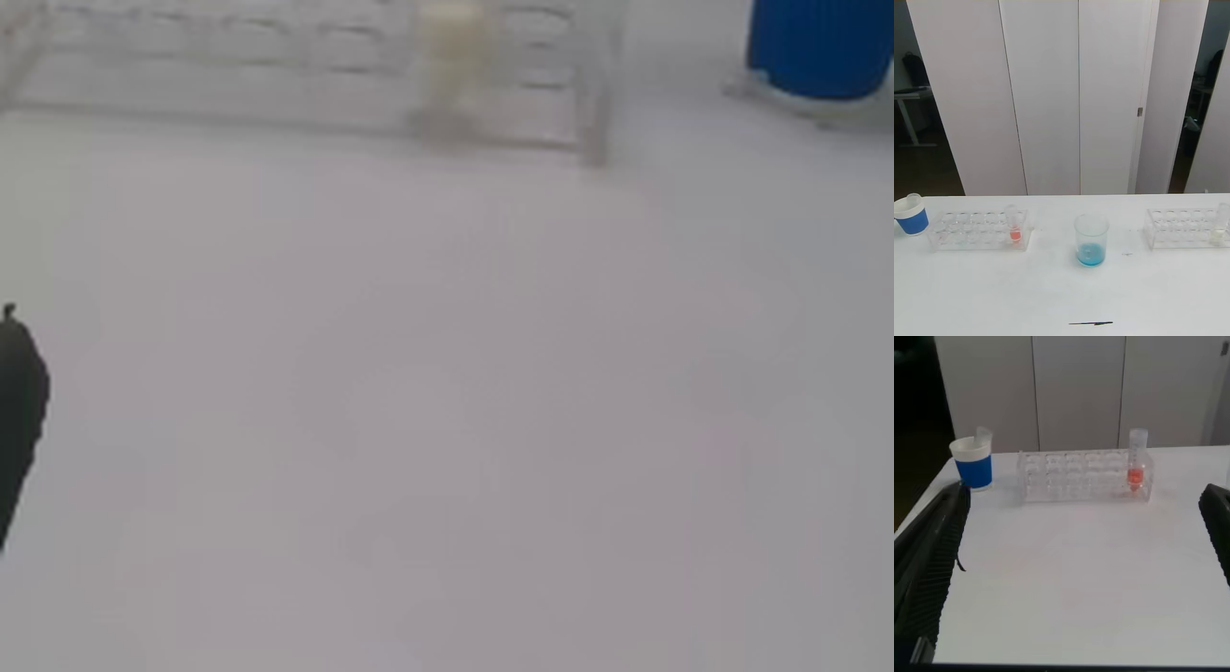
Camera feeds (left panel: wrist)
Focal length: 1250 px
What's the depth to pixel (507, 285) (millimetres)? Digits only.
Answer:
409
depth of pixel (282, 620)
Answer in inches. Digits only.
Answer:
11.4
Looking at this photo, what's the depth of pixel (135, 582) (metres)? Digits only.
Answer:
0.296
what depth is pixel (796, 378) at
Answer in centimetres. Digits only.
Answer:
38.3
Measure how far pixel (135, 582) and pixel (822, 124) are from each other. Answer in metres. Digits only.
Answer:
0.353
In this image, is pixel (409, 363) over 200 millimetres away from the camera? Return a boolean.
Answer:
True
